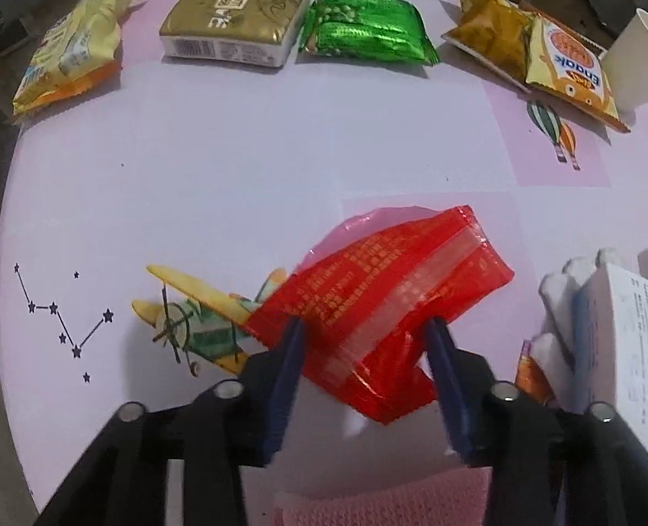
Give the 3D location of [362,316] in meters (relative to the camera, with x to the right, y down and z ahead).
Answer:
(0.013, 0.018, 0.115)

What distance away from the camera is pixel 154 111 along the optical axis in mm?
148

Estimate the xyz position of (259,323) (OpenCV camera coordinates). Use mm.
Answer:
(-25, 23, 127)

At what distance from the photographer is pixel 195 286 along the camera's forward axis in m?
0.13

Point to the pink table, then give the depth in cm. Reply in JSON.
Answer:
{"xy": [251, 182], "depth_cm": 14.4}

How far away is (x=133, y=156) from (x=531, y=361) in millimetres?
218

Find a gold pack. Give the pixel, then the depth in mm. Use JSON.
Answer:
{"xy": [234, 19], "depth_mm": 134}

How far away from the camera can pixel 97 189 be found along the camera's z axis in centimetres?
13.7

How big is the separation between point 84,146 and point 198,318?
0.374 feet

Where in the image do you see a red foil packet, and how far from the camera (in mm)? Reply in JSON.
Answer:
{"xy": [389, 281], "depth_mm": 115}

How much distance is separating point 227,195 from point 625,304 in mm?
181

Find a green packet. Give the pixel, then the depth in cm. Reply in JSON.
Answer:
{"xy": [367, 30], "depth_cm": 14.8}

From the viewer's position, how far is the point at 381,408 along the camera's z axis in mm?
115

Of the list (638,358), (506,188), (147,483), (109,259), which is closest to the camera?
(147,483)

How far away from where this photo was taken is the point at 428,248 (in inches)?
4.60

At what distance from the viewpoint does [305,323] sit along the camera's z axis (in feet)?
0.39

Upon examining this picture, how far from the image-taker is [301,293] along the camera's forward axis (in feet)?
0.41

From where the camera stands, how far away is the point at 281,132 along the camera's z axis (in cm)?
15.0

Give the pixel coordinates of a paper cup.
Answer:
[643, 60]

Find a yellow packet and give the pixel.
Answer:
[69, 44]

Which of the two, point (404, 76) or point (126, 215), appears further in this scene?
point (404, 76)

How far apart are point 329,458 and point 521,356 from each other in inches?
3.93

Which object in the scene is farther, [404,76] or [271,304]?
[404,76]
